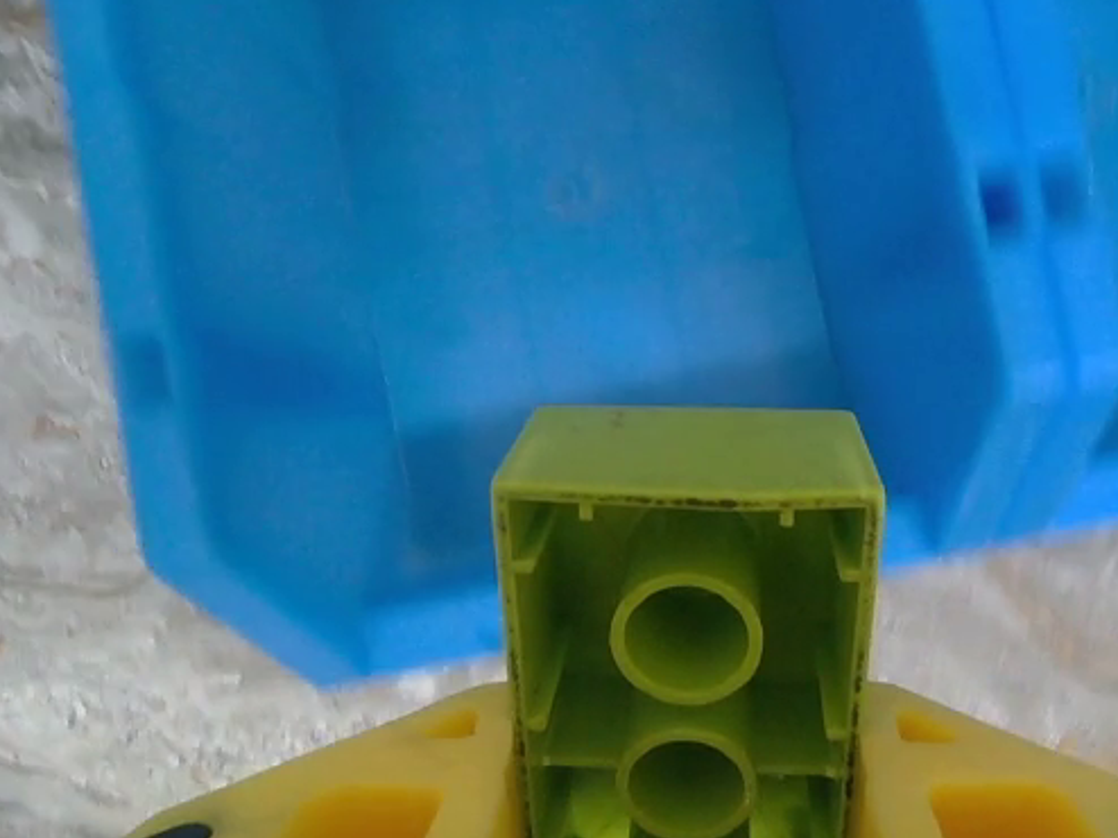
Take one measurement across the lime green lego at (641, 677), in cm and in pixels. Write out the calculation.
Physical size ≈ 3.0 cm
Edge pixels: (512, 677), (861, 677)
Size in pixels = 861 − 512 = 349 px
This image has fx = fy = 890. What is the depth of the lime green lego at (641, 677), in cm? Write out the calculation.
Distance = focal length × physical size / size in pixels = 890 × 3.0 / 349 = 7.7 cm
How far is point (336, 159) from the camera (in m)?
0.24
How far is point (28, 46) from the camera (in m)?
0.25
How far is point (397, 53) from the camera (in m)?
0.25
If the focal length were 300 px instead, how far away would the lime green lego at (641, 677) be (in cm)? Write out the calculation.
Distance = focal length × physical size / size in pixels = 300 × 3.0 / 349 = 2.6 cm
